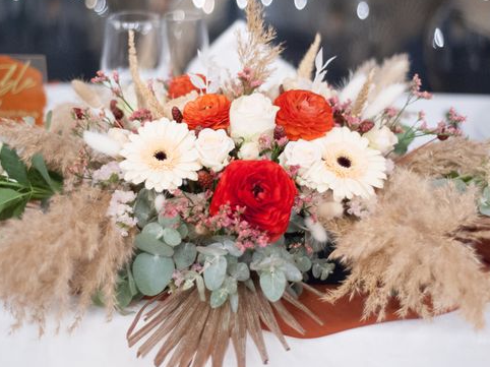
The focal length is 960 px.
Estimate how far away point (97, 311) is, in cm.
112.0
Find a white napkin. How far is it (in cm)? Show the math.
Location: (231, 57)
Endpoints: (207, 50), (295, 71)
Size in the image = √((295 − 207)² + (71 − 50)²) = 90 px
Actual size ≈ 15.4 cm
Distance from the camera = focal length × actual size / size in the image = 960 × 15.4 / 90 = 164.3 cm
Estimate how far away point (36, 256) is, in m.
1.022
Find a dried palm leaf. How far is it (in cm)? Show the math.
Location: (210, 329)
Endpoints: (127, 342), (314, 315)
Size in the image = √((314 − 127)² + (342 − 315)²) = 189 px
Actual size ≈ 21.1 cm
Distance from the camera = focal length × actual size / size in the image = 960 × 21.1 / 189 = 107.2 cm
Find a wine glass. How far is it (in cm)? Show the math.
Location: (121, 42)
Endpoints: (110, 72), (147, 12)
Size in the image = √((147 − 110)² + (72 − 12)²) = 70 px
Actual size ≈ 11.0 cm
Distance from the camera = focal length × actual size / size in the image = 960 × 11.0 / 70 = 150.9 cm
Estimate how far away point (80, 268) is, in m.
1.083
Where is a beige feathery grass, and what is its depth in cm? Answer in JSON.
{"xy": [416, 252], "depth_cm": 104.1}
